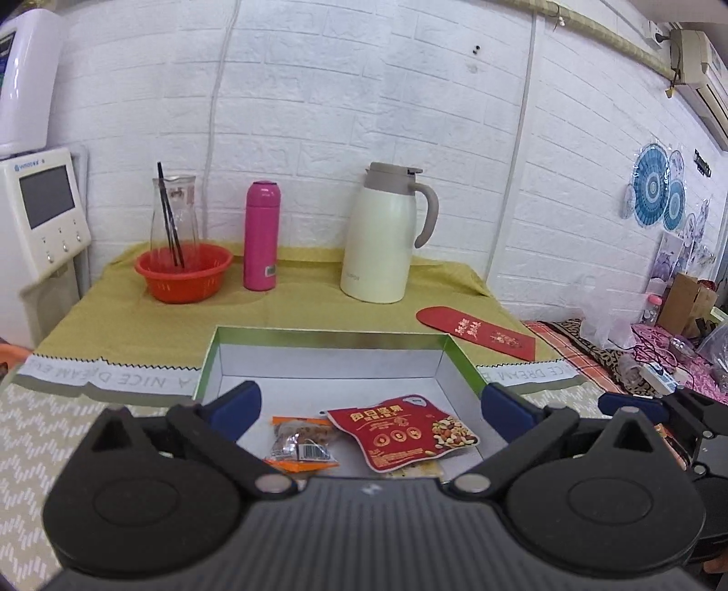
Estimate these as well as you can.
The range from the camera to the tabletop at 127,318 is 0.419 meters.
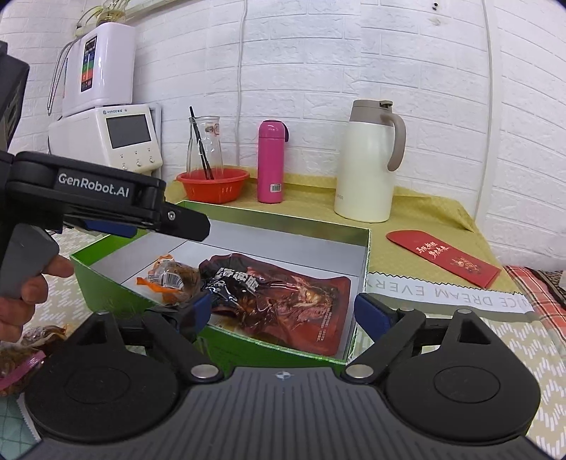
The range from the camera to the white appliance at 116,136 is 0.594 meters.
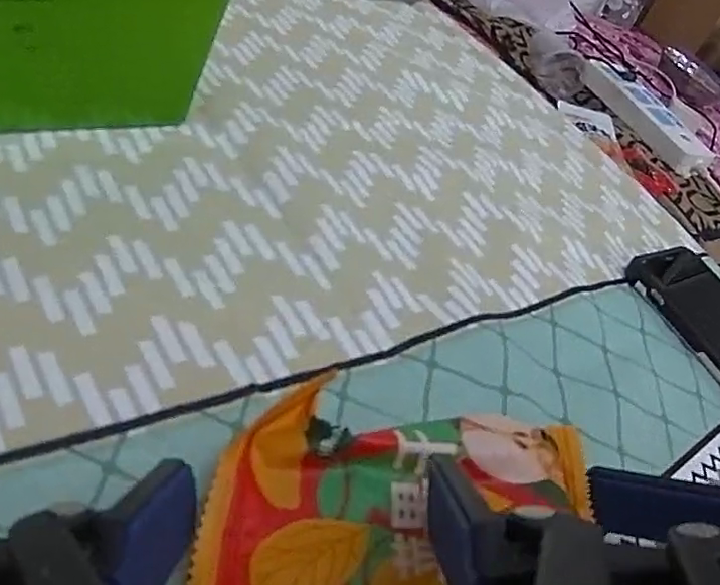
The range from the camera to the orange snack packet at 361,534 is 0.152 meters.
